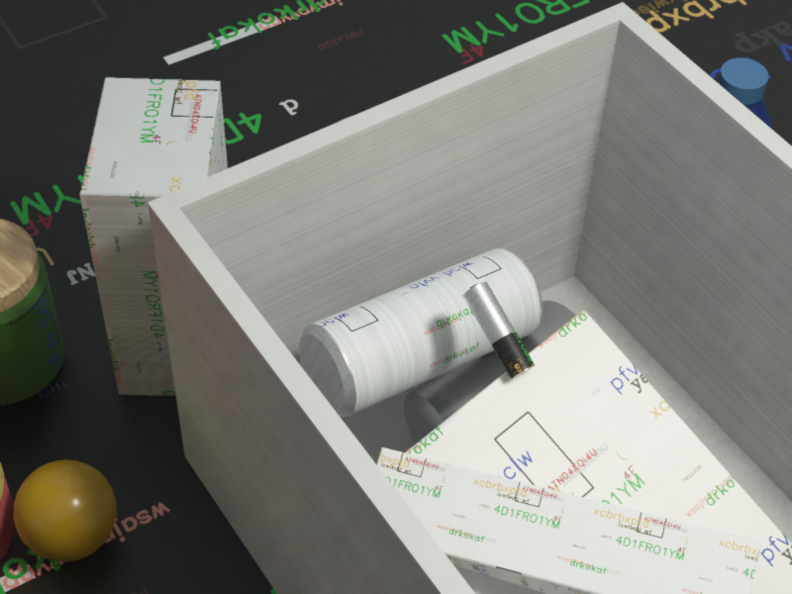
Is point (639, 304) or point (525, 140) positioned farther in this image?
point (639, 304)

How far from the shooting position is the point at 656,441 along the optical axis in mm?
748

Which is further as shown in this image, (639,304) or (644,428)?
(639,304)

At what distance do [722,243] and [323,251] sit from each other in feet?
0.737

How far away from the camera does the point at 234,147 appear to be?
41.96 inches

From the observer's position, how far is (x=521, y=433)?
743 mm

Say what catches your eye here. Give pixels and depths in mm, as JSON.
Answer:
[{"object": "battery", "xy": [498, 330], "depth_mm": 744}, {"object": "can", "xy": [415, 332], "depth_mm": 783}]

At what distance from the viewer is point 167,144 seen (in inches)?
31.84

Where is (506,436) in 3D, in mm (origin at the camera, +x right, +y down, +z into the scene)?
(56, 70, 742)

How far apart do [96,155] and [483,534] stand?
11.68 inches

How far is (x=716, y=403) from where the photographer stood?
903 millimetres

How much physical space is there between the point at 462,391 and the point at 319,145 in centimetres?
17.0

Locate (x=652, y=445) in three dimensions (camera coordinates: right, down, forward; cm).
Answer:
(13.1, 7.5, 74.7)

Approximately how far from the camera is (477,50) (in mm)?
1142

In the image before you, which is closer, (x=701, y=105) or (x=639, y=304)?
(x=701, y=105)

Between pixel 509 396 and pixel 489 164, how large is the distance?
0.160 meters

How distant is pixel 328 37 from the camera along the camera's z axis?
114.8 cm

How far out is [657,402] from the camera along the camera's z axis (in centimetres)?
75.5
